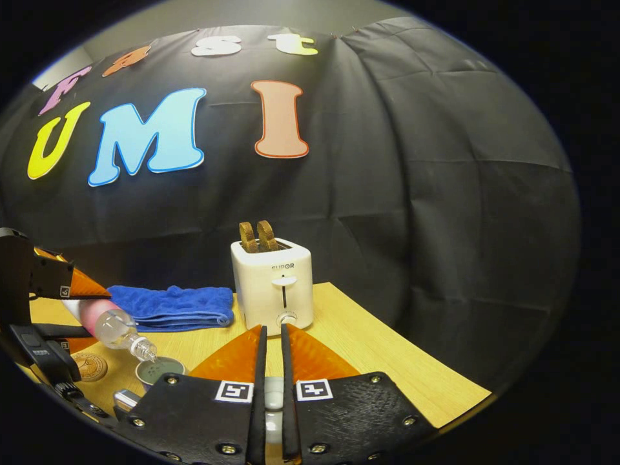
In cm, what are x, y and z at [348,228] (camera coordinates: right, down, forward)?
(11.4, -1.2, 59.8)

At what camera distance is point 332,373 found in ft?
0.251

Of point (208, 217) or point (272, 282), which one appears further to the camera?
point (208, 217)

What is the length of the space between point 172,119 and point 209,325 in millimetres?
586

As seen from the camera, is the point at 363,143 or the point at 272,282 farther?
the point at 363,143

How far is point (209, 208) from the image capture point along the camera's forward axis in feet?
1.515

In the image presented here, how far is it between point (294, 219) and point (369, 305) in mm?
373

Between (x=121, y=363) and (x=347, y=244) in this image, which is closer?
(x=121, y=363)

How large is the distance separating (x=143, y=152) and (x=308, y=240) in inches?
21.20

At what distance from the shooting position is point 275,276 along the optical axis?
0.298 metres

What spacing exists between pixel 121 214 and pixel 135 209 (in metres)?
0.048

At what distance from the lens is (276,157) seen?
524 millimetres

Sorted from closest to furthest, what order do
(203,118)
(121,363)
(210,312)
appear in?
1. (121,363)
2. (210,312)
3. (203,118)

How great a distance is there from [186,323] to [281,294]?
0.203 m

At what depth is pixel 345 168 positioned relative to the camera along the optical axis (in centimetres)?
59.1

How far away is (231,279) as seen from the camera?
0.503 m

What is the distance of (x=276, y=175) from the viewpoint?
0.529 meters

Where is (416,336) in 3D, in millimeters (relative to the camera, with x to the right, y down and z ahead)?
(321, 322, 460)

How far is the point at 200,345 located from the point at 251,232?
0.255 metres

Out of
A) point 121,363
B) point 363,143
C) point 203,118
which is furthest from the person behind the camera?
point 363,143

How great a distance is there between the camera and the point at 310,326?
0.350 m

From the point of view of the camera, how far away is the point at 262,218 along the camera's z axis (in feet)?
1.720

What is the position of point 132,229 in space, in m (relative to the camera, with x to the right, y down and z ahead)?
(-0.442, -0.013, 0.376)
